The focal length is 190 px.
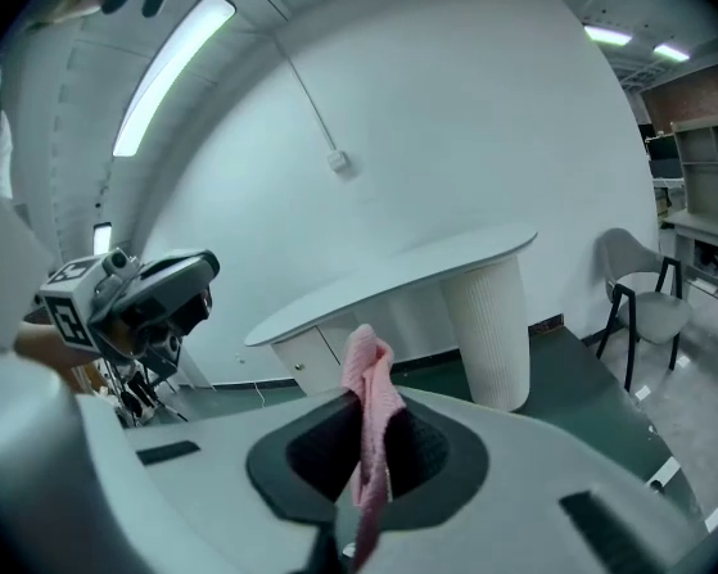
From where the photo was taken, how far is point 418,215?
0.903m

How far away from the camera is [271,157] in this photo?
98.0cm

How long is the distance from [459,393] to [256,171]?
1759 millimetres

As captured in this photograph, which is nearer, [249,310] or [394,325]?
[394,325]

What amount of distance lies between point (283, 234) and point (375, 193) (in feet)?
1.979

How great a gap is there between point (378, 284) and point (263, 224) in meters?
0.934

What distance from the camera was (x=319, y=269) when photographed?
114.1 cm

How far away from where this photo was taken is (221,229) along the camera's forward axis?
4.093 feet

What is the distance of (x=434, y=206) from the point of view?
0.867 metres

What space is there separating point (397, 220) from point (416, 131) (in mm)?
455

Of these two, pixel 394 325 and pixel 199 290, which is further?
pixel 394 325

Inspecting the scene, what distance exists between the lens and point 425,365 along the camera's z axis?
1176 mm

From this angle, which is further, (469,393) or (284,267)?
(284,267)

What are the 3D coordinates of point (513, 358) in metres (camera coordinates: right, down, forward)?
(0.540, 0.253, 0.539)

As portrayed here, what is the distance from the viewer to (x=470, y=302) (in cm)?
53.1

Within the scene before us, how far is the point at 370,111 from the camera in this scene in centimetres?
77.7

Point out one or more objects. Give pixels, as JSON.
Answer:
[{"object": "cloth", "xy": [369, 410]}]

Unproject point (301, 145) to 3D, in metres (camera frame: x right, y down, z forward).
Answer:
(-0.328, -0.782, 0.920)
